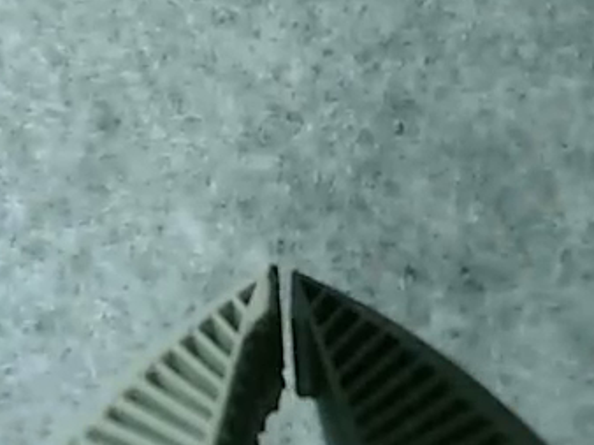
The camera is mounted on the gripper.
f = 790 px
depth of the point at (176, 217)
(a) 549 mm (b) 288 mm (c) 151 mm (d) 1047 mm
(c) 151 mm
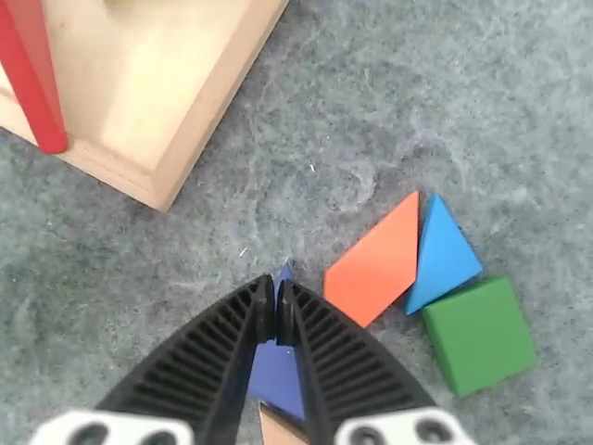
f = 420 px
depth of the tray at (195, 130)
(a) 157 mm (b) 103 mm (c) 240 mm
(a) 157 mm
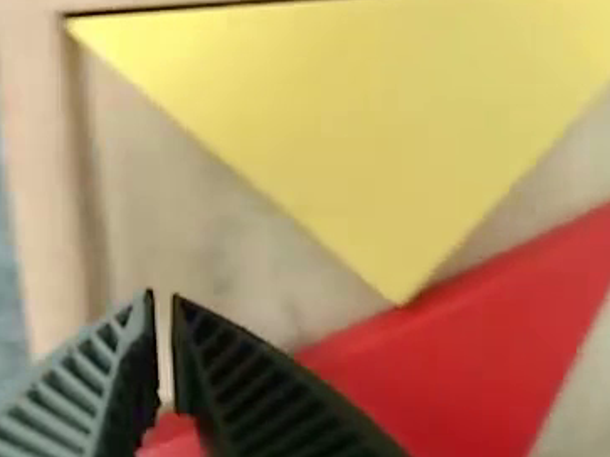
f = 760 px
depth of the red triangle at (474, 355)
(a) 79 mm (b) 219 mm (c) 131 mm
(c) 131 mm
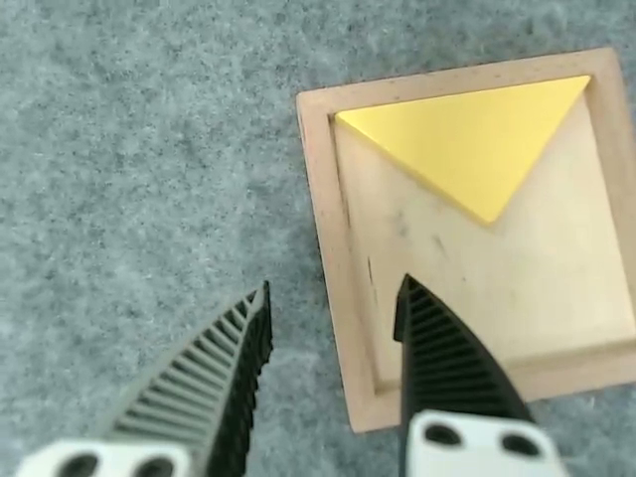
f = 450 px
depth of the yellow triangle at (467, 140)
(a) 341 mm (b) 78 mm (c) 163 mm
(c) 163 mm
